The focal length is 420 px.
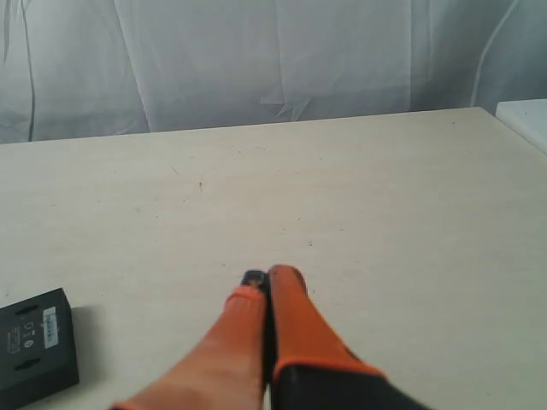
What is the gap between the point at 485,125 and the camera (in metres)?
0.630

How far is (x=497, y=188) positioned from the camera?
19.37 inches

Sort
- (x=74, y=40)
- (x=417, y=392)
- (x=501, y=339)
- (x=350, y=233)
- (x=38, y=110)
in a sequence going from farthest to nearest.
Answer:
1. (x=38, y=110)
2. (x=74, y=40)
3. (x=350, y=233)
4. (x=501, y=339)
5. (x=417, y=392)

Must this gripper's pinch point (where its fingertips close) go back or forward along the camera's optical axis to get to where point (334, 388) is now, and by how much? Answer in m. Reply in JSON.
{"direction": "back", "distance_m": 0.056}

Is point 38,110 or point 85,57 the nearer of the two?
point 85,57

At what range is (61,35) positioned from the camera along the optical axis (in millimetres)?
677

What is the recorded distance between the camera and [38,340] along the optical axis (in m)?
0.314

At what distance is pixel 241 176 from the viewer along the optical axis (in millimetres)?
554

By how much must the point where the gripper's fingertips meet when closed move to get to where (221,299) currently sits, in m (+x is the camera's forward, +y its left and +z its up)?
(0.251, 0.044, -0.067)

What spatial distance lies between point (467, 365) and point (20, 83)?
0.763m

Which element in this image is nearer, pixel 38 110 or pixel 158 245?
pixel 158 245

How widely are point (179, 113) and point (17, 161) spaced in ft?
0.862

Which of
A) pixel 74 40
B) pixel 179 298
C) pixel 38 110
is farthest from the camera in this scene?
pixel 38 110

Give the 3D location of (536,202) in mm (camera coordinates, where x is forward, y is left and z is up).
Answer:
(464, -288, -16)

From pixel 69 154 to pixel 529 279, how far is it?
612 millimetres

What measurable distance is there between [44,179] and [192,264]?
298mm

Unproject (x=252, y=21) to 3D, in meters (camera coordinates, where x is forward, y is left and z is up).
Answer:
(0.674, 0.032, 0.264)

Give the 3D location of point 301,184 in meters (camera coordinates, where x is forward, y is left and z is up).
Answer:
(0.528, -0.036, 0.004)

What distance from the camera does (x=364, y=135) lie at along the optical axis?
632 mm

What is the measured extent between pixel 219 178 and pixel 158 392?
1.618ft

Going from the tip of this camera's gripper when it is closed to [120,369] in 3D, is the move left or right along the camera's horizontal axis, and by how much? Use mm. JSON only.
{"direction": "left", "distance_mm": 113}

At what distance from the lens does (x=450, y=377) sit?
11.81 inches

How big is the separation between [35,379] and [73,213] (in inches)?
9.86

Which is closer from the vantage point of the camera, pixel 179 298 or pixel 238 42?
pixel 179 298

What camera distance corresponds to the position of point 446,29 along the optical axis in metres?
0.693

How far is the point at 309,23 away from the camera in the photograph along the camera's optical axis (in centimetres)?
67.8

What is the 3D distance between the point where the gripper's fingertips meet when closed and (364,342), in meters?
0.237
